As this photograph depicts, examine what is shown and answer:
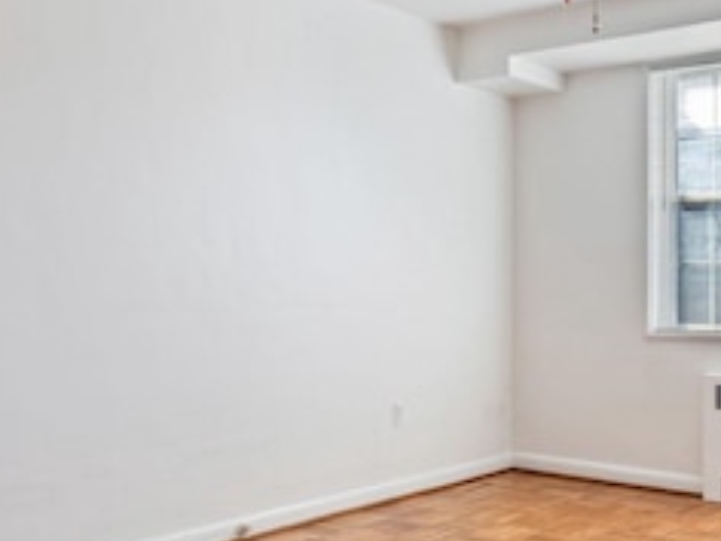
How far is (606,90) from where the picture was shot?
5.19m

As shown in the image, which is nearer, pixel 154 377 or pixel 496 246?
pixel 154 377

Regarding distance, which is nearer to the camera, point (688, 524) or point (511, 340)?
point (688, 524)

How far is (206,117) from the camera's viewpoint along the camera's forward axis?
3970 mm

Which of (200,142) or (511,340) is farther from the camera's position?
(511,340)

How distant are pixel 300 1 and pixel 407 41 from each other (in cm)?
75

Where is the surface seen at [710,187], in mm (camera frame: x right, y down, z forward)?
(1784, -414, 4807)

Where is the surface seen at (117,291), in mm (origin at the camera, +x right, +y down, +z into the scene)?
(-879, 90, 3630)

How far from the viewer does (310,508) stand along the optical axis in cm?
429

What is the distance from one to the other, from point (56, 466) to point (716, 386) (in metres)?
3.04

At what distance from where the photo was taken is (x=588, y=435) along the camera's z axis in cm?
514

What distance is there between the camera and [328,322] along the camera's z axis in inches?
175

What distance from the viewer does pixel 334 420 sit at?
445cm

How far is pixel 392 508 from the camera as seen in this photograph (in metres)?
4.53

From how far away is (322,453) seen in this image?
173 inches

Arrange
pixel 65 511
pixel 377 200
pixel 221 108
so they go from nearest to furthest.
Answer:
pixel 65 511, pixel 221 108, pixel 377 200

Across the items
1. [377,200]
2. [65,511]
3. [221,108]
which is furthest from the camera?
[377,200]

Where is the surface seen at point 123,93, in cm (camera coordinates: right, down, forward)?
(-85, -64, 369)

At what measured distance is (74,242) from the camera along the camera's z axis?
3.52m

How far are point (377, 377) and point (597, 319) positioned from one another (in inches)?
51.4

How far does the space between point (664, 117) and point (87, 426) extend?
326 cm

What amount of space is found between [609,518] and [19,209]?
9.09 feet

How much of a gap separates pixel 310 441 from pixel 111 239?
1.31 metres
